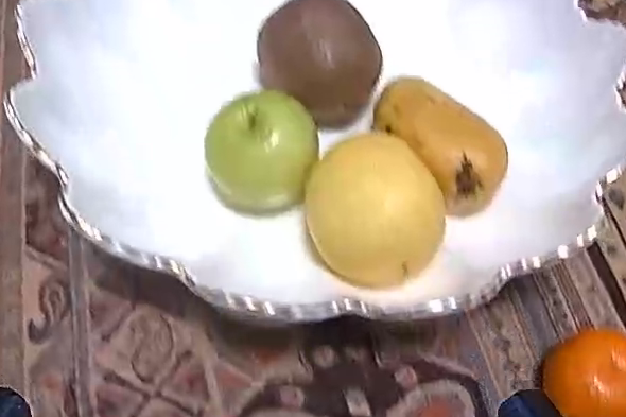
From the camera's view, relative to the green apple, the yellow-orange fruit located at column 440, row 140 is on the right.
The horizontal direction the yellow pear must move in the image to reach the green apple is left.
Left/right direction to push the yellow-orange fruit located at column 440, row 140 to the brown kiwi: left.
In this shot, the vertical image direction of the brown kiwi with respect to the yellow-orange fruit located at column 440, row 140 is up.
